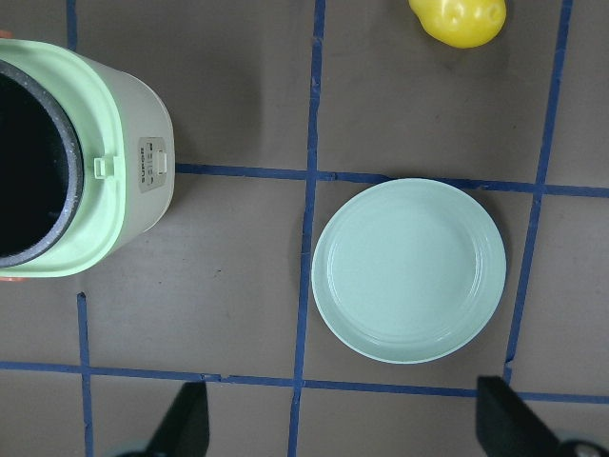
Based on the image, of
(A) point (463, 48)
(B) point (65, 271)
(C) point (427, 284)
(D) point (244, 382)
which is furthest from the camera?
(D) point (244, 382)

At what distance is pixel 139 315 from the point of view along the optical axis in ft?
1.616

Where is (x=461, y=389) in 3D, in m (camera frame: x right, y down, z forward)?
(0.174, 0.189, 0.506)

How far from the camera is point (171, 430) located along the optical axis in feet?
0.376

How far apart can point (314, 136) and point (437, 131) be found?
125 millimetres

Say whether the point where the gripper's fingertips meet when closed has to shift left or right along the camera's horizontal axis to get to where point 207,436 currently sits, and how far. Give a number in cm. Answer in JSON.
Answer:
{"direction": "left", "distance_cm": 4.5}

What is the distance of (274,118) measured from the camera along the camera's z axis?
17.61 inches

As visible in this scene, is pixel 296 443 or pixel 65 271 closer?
pixel 65 271

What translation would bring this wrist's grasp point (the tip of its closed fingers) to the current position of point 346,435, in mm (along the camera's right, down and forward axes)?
(33, 189, 362)

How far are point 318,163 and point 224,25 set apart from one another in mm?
163

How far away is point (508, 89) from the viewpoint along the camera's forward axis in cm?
43.8

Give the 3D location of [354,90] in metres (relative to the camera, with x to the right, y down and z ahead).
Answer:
(0.044, -0.135, 0.441)

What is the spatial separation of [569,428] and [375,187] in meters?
0.377

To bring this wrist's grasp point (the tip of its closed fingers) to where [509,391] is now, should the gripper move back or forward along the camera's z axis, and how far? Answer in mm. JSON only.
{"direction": "back", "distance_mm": 25}

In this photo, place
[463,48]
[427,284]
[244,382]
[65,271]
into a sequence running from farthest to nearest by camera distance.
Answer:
[244,382] → [427,284] → [463,48] → [65,271]

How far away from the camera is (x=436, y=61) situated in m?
0.434

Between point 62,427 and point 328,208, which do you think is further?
point 62,427

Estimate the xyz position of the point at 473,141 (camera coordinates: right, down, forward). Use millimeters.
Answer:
(167, -86, 449)

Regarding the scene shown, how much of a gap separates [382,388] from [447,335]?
3.95 inches

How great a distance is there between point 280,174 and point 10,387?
406mm

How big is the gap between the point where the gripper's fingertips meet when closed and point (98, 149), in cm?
24.0

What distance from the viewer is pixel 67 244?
1.031ft

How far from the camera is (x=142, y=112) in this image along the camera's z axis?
1.128 feet

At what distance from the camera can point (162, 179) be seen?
389 mm

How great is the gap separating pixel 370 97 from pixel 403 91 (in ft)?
0.110

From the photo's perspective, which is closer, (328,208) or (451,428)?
(328,208)

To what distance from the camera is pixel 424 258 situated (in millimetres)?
468
